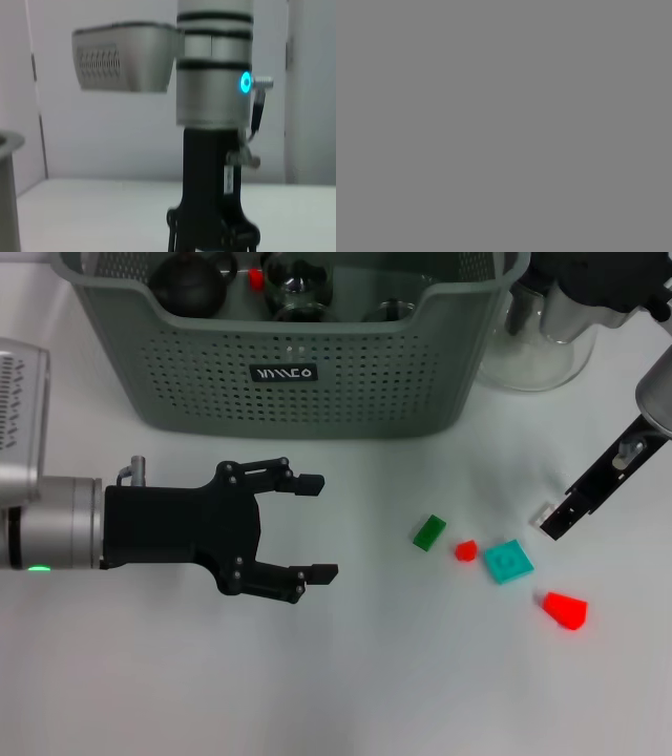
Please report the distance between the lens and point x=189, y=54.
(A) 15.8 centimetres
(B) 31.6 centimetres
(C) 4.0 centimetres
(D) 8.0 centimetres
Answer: (B) 31.6 centimetres
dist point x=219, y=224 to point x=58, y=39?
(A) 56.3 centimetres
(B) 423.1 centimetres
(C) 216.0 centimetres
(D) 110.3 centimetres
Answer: (A) 56.3 centimetres
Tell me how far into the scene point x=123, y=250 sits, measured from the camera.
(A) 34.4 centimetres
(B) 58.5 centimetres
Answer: (B) 58.5 centimetres
